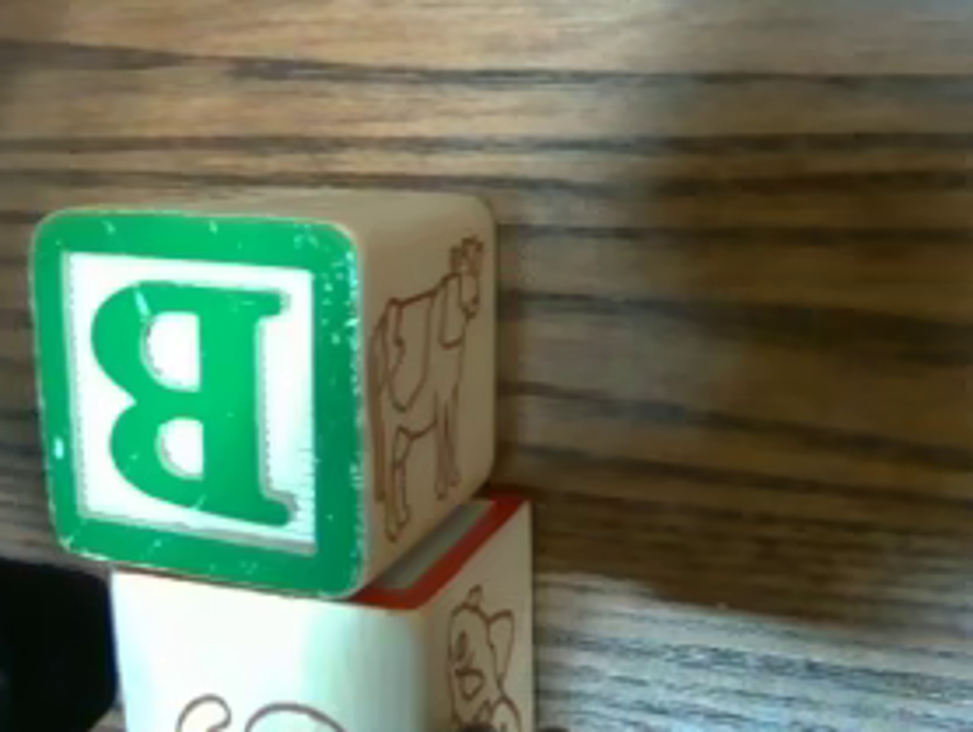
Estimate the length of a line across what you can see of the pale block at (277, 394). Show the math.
True span ≈ 4.0 cm
Endpoints: (43, 394), (491, 394)
Span in the image = 491 − 43 = 448 px
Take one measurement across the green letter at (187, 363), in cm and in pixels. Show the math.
True span ≈ 1.8 cm
Endpoints: (185, 283), (193, 507)
Span in the image = √((193 − 185)² + (507 − 283)²) = 224 px
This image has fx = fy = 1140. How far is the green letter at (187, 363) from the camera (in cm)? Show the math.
Distance = focal length × true span ÷ span in the image = 1140 × 1.8 ÷ 224 = 9.2 cm
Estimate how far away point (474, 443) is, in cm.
10.9
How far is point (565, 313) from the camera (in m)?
0.11
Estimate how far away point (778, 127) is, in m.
0.10
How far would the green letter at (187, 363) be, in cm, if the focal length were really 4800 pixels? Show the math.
Distance = focal length × true span ÷ span in the image = 4800 × 1.8 ÷ 224 = 38.6 cm
